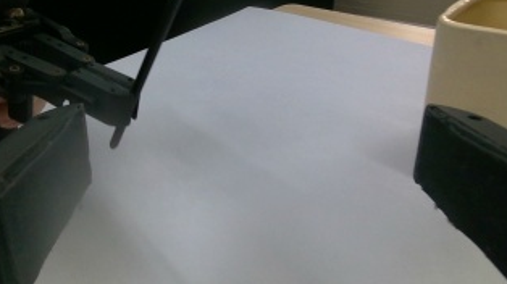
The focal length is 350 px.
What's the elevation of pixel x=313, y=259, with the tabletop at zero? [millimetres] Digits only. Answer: 0
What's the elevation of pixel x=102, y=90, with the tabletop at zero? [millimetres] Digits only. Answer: 113
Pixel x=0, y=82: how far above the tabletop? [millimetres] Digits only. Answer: 126
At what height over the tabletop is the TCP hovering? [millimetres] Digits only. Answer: 135
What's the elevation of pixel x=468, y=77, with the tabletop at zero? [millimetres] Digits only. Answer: 77
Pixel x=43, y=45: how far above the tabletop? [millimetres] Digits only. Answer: 132
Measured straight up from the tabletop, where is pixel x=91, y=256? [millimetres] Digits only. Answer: 0
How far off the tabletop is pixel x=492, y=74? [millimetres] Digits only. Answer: 82
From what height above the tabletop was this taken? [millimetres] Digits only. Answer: 199
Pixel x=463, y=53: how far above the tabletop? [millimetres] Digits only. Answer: 92
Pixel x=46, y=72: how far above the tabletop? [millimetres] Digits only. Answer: 128
